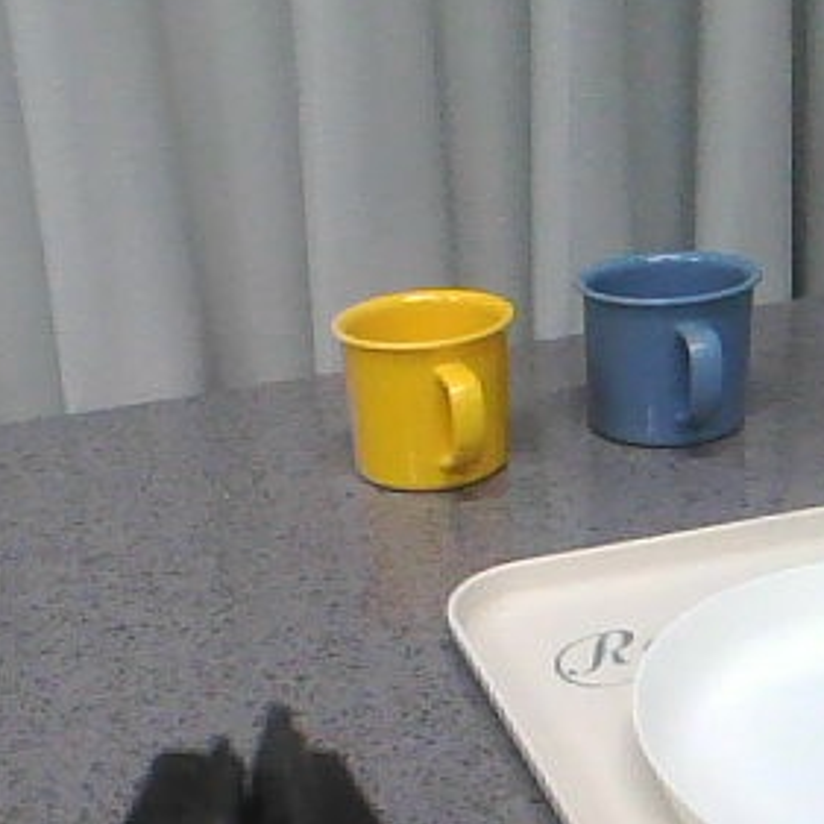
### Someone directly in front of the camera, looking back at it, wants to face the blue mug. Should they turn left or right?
Left.

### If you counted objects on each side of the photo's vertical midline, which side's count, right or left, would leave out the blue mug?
Left.

